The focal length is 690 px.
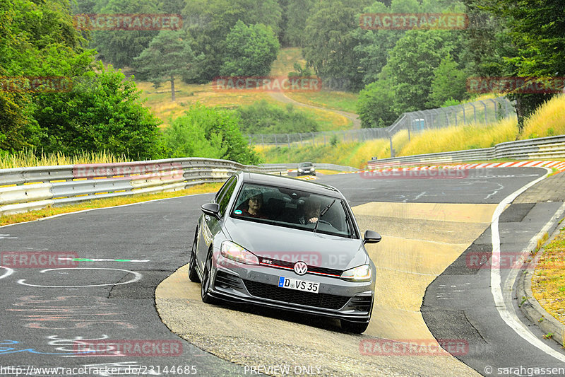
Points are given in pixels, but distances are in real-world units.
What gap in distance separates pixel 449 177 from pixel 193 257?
80.3 ft

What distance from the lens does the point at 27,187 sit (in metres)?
17.1

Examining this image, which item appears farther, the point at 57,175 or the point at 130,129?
the point at 130,129

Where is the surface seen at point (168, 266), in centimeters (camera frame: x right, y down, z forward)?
(-175, 119, 1060)

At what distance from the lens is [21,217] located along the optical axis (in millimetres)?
15969

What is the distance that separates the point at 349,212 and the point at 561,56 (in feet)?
50.6

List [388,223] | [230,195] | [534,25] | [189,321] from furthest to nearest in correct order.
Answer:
1. [534,25]
2. [388,223]
3. [230,195]
4. [189,321]

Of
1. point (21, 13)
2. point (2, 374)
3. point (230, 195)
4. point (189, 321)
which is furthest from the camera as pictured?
point (21, 13)

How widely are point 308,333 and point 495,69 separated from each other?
45.1 m

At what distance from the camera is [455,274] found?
12133 millimetres

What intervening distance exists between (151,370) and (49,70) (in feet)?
101

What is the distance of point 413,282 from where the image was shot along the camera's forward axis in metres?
11.6

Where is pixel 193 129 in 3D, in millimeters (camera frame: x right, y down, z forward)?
(-5812, -3859, 45000)

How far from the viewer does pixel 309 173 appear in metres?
56.9

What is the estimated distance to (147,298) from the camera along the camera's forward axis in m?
7.93

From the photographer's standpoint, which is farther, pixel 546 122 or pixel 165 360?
pixel 546 122

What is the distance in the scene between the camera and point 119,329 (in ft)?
20.6

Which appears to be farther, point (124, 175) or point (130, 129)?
point (130, 129)

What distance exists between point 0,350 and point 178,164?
74.5ft

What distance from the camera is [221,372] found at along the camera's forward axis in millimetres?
5309

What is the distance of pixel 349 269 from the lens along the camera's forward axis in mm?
7535

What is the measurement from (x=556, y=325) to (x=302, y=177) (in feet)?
153

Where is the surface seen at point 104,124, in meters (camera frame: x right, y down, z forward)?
(-8.31, -2.99, 32.22)
